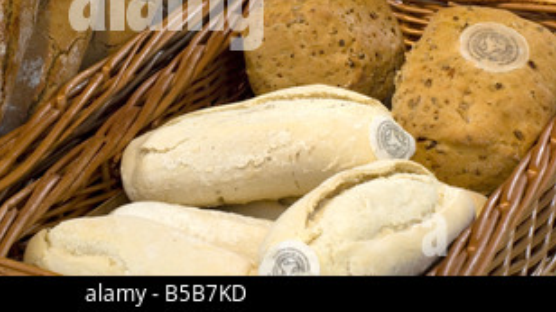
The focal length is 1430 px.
Q: Give the true size of the sticker on bread roll at (493, 47) along its longest axis.
A: about 52 millimetres
Q: Actual length of the loaf of bread at (259, 146), please.
A: about 187 millimetres
Q: The loaf of bread at (259, 146) — how wide is it in reality?
A: about 67 millimetres
Q: In this picture, how far from the camera is the loaf of bread at (259, 146)?
A: about 958 millimetres
